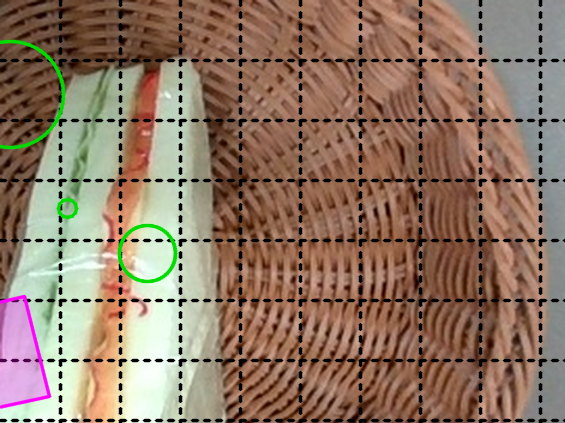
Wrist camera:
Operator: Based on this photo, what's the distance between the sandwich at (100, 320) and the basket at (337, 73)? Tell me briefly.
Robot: Roughly 4.7 inches in a straight line.
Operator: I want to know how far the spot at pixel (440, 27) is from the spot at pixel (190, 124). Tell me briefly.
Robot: Roughly 3.3 inches in a straight line.
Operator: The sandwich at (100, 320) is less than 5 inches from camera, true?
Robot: No
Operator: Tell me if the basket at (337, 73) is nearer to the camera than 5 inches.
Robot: No
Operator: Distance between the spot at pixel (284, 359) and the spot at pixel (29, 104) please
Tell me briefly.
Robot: Best guess: 5.3 inches.
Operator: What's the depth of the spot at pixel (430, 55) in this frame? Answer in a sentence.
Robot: That's 9.1 inches.
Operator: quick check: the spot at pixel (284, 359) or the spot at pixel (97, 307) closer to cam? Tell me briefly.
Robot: The spot at pixel (97, 307), I think.
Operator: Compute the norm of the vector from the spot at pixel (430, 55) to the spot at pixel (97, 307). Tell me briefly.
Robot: Roughly 4.7 inches.
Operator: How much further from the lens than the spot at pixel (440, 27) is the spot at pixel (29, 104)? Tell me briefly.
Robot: 2.4 inches, approximately.
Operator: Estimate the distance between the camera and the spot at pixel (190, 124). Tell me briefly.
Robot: Looks like 10.1 inches.
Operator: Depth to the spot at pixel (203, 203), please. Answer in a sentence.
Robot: The camera is 10.4 inches from the spot at pixel (203, 203).
